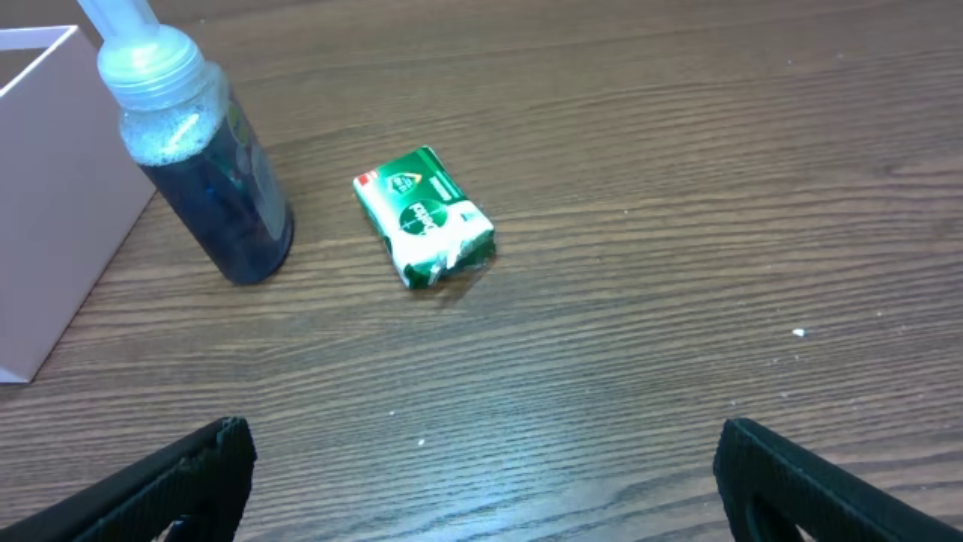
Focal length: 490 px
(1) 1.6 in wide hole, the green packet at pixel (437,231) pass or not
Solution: No
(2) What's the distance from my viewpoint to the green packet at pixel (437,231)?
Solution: Around 26.4 cm
